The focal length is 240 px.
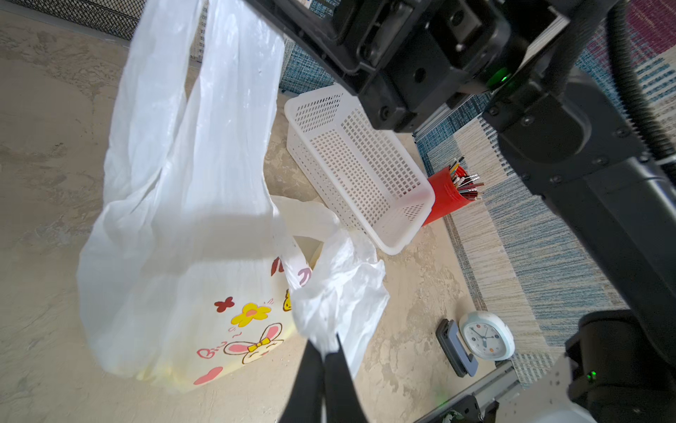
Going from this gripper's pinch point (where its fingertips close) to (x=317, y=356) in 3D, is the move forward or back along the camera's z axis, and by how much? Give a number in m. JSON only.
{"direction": "back", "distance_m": 0.018}

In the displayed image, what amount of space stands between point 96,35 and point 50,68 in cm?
10.8

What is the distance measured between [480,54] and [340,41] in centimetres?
6.3

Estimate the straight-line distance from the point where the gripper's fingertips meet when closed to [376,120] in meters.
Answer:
0.11

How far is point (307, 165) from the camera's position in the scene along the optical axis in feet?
1.65

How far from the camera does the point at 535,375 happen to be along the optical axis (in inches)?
24.60

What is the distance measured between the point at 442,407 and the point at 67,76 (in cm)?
89.3

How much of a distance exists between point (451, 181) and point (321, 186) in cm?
31.4

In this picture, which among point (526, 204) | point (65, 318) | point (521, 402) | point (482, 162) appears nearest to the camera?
point (65, 318)

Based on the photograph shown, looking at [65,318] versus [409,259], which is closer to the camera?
[65,318]

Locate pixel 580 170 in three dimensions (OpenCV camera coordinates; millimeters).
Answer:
(167, -22, 155)

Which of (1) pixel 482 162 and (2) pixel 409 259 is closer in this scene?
(2) pixel 409 259

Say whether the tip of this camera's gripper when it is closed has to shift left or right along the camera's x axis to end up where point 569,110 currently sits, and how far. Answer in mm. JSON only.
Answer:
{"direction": "right", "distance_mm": 142}

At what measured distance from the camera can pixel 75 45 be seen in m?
0.41

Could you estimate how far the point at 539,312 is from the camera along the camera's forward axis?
618 millimetres

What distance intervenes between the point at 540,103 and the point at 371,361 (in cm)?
45.7

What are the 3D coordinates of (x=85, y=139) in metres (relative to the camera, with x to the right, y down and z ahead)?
(-0.370, -0.095, 0.361)

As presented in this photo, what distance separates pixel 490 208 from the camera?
726 millimetres

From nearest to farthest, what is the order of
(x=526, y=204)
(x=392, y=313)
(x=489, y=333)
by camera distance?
1. (x=392, y=313)
2. (x=489, y=333)
3. (x=526, y=204)

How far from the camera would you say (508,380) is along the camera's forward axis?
0.63 metres

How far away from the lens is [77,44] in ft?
1.35

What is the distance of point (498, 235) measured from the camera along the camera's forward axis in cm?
70.5

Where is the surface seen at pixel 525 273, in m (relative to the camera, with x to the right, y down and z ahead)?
(0.544, 0.175, 0.647)

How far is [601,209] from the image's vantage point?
16.0 centimetres

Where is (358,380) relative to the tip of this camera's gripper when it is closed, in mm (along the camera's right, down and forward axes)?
(57, 241, 326)

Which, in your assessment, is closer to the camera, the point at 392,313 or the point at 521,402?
the point at 521,402

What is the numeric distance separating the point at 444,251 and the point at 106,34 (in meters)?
0.92
